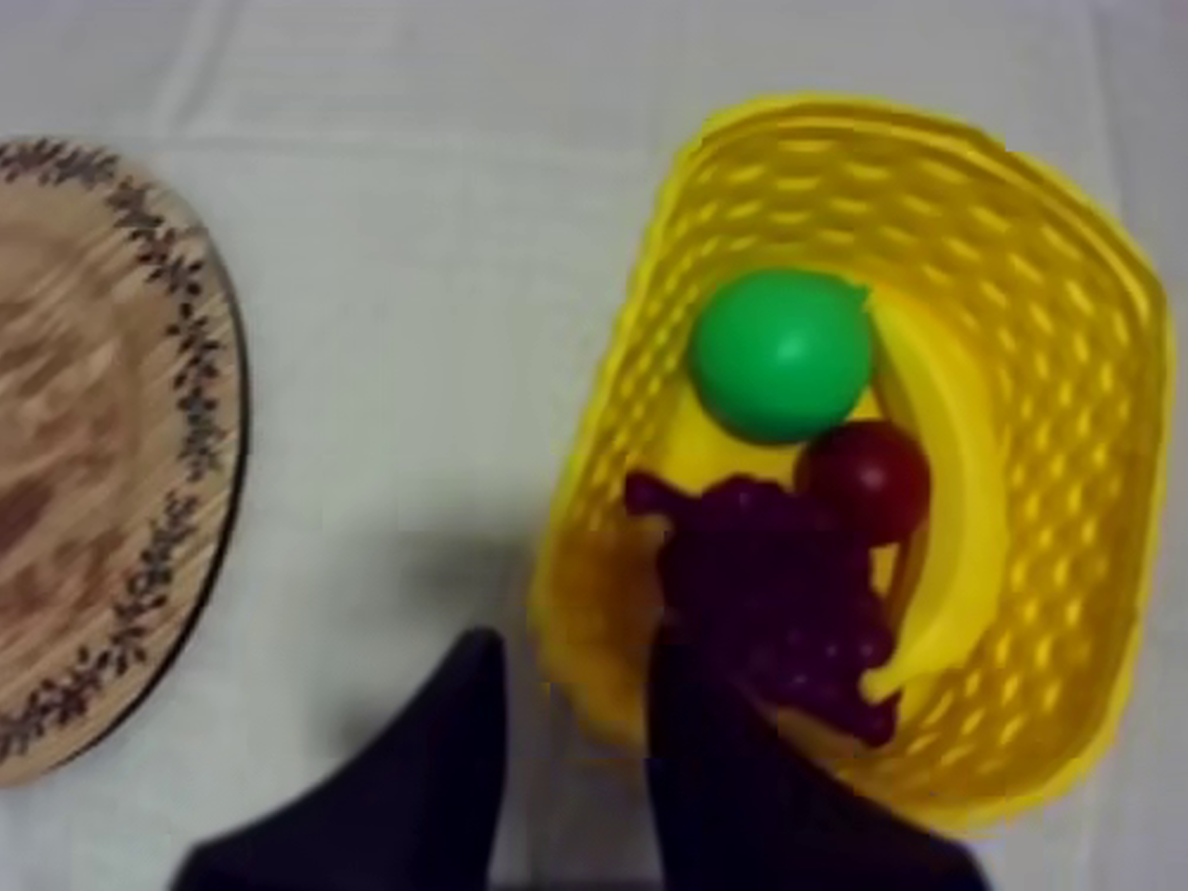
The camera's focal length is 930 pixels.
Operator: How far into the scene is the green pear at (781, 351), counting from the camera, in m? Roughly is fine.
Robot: 0.30m
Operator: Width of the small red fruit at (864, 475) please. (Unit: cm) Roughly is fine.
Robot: 5cm
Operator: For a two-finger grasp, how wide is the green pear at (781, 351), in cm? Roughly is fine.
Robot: 6cm
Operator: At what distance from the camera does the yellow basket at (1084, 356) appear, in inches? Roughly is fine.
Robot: 12in
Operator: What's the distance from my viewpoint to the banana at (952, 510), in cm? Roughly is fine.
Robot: 31cm
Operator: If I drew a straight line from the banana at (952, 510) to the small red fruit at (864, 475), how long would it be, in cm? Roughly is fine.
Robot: 4cm
